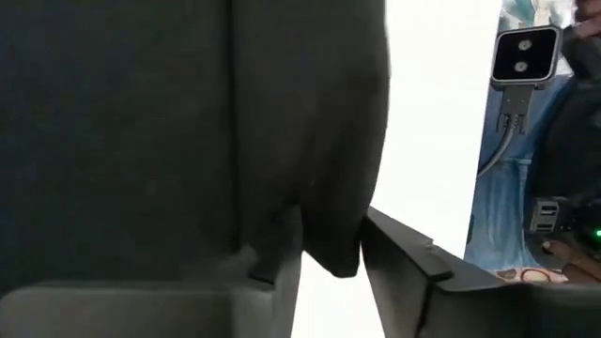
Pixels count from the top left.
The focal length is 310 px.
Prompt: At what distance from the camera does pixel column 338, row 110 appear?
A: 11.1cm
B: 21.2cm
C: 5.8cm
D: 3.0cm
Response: A: 11.1cm

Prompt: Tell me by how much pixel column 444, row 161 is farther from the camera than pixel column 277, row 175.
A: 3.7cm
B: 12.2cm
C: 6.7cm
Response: B: 12.2cm

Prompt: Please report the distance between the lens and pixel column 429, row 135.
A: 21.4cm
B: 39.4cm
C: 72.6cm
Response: A: 21.4cm

